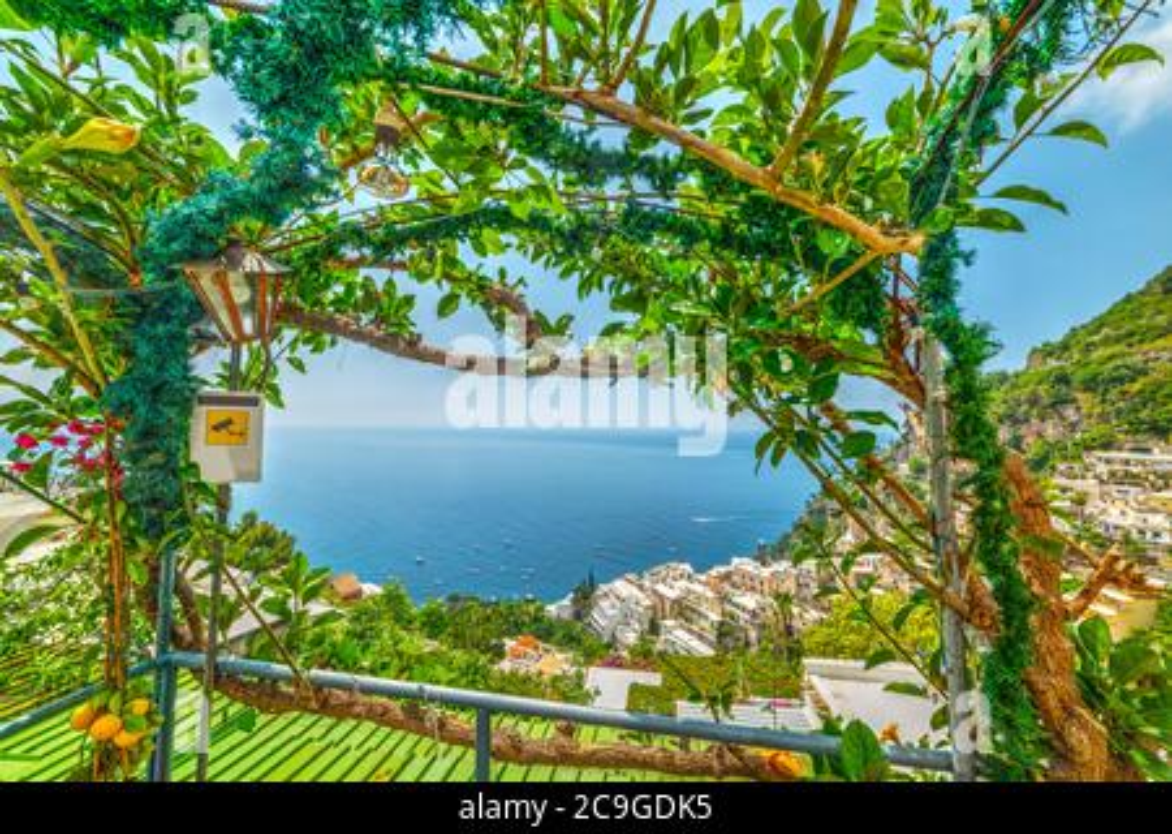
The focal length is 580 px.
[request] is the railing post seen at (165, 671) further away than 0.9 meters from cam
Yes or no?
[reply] yes
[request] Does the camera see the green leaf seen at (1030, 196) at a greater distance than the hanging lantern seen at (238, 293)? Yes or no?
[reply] no
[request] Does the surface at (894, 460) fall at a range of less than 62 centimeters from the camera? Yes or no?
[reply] no
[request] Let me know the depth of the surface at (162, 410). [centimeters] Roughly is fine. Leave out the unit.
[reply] 125
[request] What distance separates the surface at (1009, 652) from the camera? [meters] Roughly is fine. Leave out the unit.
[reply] 1.06
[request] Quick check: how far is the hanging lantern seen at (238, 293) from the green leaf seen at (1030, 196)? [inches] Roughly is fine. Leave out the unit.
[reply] 63
